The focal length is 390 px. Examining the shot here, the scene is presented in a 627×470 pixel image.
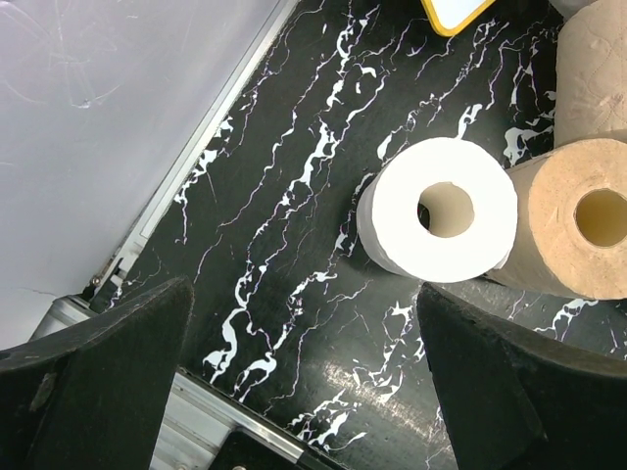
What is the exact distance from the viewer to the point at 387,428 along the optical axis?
0.36 metres

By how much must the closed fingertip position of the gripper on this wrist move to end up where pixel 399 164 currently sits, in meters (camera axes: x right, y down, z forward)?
(0.068, -0.070, 0.123)

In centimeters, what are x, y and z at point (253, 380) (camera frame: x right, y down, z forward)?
(-5.1, 13.6, 36.5)

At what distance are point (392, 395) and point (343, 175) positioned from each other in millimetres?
215

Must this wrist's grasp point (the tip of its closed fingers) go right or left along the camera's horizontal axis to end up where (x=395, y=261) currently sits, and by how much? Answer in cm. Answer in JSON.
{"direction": "right", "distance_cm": 6.4}

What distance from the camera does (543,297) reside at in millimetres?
367

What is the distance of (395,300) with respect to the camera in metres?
0.37

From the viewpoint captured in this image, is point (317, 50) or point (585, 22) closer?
point (585, 22)

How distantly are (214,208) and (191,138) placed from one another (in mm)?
74

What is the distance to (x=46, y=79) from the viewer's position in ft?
0.70

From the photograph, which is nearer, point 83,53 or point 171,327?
point 171,327

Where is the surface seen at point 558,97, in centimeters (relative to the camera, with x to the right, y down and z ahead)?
(22.6, -12.6, 34.0)

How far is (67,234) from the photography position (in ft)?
1.04

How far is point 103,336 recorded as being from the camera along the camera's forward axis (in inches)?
3.46

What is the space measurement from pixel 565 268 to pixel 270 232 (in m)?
0.24

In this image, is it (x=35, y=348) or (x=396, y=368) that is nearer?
(x=35, y=348)

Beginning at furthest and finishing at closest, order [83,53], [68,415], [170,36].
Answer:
[170,36] → [83,53] → [68,415]

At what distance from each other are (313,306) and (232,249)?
9.5 cm

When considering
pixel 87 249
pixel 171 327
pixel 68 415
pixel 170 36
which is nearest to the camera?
pixel 68 415

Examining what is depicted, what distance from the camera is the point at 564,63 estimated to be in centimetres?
33.0

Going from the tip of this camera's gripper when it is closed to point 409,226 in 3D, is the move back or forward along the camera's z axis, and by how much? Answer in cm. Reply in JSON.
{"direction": "forward", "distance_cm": 12.1}

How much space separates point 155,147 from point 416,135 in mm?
251

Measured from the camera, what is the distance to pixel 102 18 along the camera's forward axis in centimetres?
22.3

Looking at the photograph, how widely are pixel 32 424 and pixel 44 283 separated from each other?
321 mm

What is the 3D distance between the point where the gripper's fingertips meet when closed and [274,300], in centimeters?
22.4

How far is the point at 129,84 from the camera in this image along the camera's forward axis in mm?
278

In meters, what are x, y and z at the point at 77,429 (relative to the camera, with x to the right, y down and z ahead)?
(-0.047, 0.039, 0.078)
